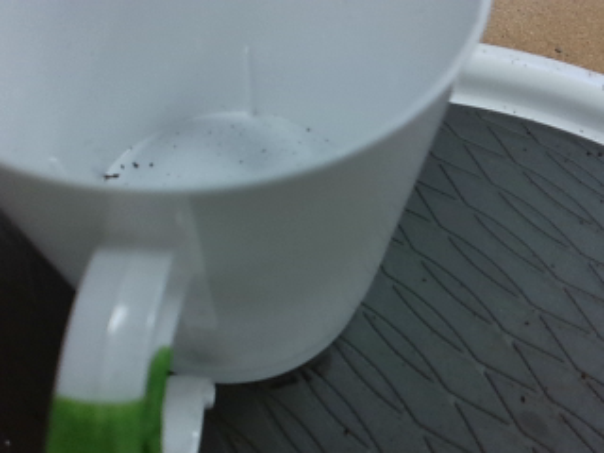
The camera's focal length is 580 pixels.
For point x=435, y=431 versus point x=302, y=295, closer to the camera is point x=302, y=295.
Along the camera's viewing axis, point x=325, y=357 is 12.7 centimeters out.
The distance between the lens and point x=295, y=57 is 12.7 centimeters.
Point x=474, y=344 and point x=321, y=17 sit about 7.7 centimeters from each other.
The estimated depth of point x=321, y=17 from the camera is 11.5 centimeters.
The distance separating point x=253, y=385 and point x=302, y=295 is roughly 4.5 centimeters.
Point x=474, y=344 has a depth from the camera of 12.9 centimeters.
